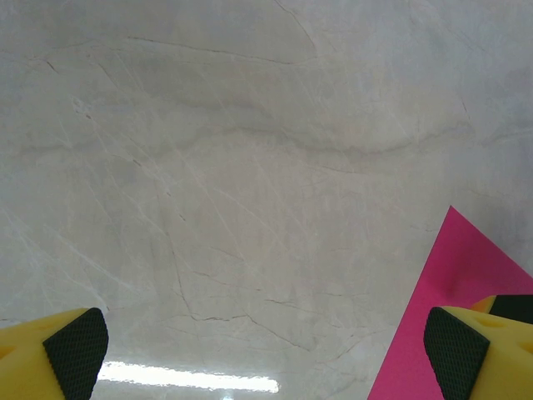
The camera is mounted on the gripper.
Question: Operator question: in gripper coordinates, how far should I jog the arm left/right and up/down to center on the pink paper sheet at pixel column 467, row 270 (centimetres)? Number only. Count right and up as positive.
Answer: (19.3, -11.9)

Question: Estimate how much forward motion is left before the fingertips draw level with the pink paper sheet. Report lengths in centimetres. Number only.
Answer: 17.6

